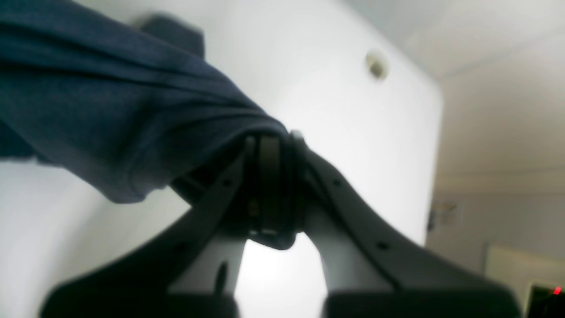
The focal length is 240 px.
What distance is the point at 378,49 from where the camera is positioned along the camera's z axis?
51.6 cm

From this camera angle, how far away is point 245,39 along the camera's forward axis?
0.378 meters

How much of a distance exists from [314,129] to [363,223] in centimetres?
35.7

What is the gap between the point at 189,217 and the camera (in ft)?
0.224

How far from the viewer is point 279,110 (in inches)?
15.22

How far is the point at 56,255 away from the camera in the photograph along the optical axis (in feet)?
0.772

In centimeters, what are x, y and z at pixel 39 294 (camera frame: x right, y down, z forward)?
(-23.3, 12.9, 22.5)

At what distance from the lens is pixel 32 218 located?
0.758 ft

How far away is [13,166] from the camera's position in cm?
22.9

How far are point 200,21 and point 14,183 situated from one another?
28.8 cm

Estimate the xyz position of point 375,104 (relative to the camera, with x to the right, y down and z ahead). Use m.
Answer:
(0.186, -0.110, 0.487)

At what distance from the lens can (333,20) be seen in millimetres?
468

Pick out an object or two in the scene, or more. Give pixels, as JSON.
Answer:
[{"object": "T-shirt", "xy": [111, 114]}]

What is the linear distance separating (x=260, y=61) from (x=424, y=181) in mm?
424

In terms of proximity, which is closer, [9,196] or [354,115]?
[9,196]

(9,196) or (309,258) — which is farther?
(309,258)

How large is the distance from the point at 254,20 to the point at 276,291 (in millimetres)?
414

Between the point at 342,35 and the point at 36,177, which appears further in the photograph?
the point at 342,35
